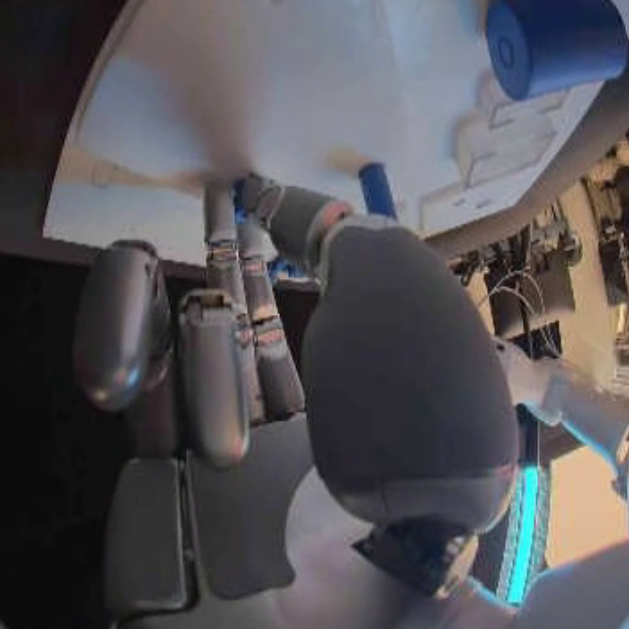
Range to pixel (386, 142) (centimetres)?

11.8

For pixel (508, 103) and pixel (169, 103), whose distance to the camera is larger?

pixel (508, 103)

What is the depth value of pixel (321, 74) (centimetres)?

7.2

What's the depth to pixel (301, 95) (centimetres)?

7.9

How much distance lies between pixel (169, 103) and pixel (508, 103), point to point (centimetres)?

16.5

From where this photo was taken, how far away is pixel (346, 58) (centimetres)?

6.8

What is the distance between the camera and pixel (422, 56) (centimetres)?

7.0

